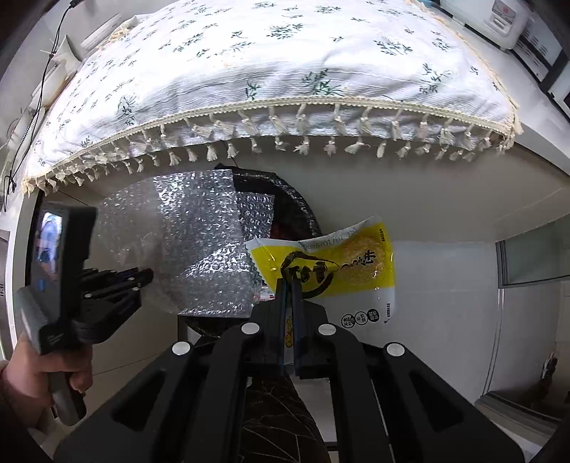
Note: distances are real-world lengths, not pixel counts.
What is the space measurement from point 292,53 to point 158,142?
0.188 metres

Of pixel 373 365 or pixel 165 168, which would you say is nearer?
pixel 373 365

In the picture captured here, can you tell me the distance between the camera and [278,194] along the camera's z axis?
35.9 centimetres

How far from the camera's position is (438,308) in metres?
0.839

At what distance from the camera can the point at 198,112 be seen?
18.0cm

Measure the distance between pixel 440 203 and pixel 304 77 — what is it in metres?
0.456

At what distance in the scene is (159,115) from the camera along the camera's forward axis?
0.175m

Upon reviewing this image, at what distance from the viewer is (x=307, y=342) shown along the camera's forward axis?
7.4 centimetres

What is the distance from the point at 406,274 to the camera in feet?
2.911

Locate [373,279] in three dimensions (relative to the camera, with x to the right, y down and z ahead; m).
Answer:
(0.055, 0.031, 0.135)

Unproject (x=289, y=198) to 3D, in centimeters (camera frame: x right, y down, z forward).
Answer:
(-0.1, -5.2, 34.3)

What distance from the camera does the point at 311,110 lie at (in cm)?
18.4

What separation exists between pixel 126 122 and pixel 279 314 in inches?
10.11

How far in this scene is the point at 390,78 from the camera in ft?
0.451

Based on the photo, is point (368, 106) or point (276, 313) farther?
point (368, 106)

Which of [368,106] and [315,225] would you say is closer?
[368,106]

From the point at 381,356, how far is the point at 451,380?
50.43 inches

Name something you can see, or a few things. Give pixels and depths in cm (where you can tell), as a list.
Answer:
- black bin (292, 210): 35.6 cm
- white floral cloth (285, 64): 14.1 cm
- rice cooker (499, 17)
- yellow snack wrapper (341, 263): 13.4 cm
